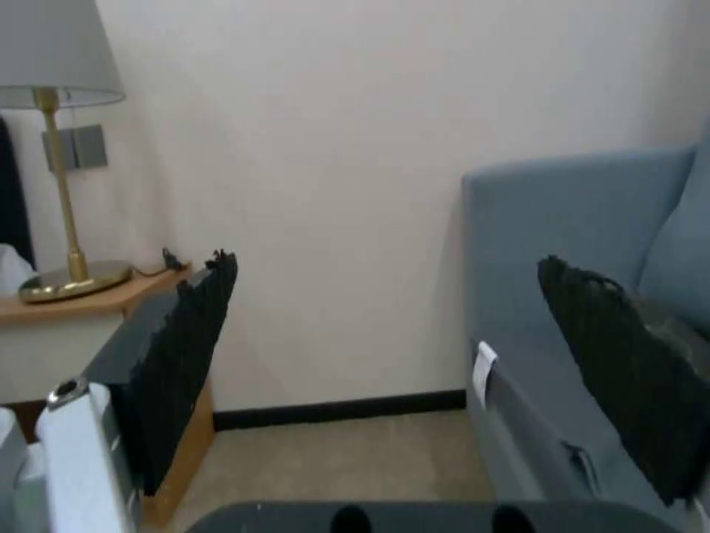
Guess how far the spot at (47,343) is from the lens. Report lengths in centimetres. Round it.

81

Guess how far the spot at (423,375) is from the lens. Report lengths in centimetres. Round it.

116

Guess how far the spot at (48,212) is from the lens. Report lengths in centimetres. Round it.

110

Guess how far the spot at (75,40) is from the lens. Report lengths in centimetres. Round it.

80

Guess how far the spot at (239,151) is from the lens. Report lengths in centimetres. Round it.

107

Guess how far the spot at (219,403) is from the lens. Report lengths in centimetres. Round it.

118

